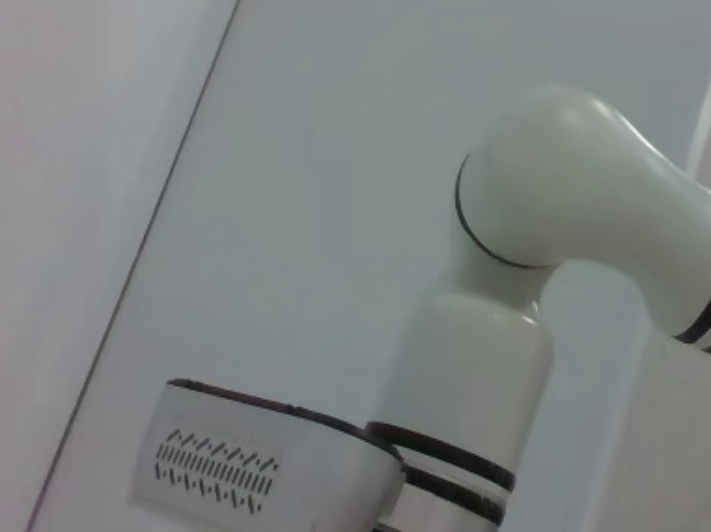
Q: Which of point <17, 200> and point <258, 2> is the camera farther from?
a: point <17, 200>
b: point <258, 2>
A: b: point <258, 2>
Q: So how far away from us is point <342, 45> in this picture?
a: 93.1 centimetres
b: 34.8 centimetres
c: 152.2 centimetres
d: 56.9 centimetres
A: a: 93.1 centimetres
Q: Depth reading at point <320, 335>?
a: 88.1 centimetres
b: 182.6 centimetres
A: a: 88.1 centimetres
